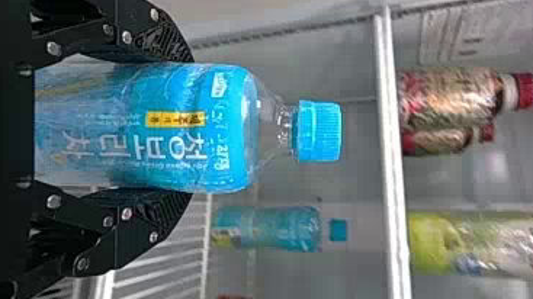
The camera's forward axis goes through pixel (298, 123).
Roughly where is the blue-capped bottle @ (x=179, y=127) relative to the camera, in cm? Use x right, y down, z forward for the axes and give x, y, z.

(-5.1, 0.2, 13.5)

